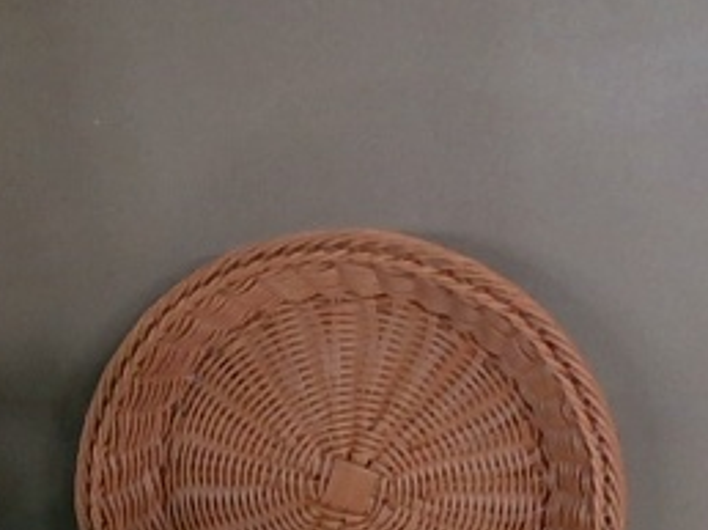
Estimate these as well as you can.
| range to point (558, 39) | 58.0 cm |
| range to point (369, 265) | 55.1 cm |
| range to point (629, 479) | 59.9 cm |
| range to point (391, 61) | 58.8 cm |
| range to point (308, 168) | 59.7 cm |
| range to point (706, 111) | 57.7 cm |
